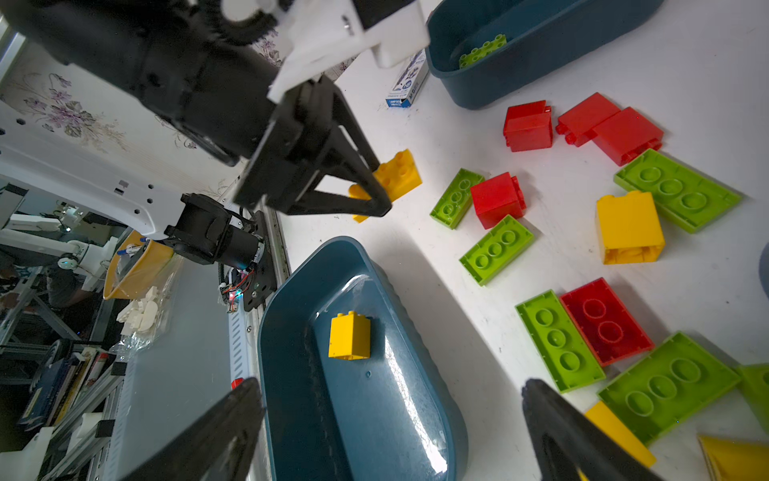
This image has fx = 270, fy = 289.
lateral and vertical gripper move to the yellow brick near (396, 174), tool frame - right by 1 cm, then up by 3 cm
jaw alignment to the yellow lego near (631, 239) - right by 17 cm, then up by 0 cm
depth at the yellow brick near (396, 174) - 22 cm
